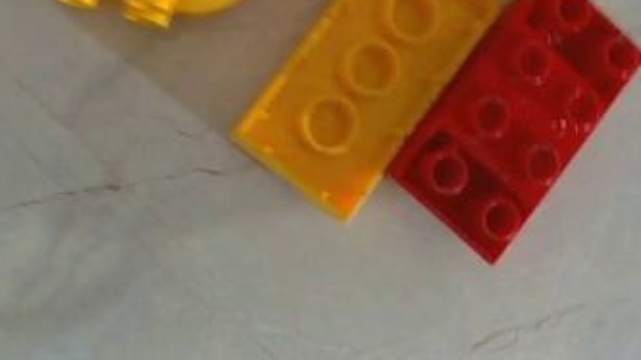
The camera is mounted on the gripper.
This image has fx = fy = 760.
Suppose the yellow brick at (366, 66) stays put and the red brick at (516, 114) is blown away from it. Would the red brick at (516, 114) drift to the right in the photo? yes
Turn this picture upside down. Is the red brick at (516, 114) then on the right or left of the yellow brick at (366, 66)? left
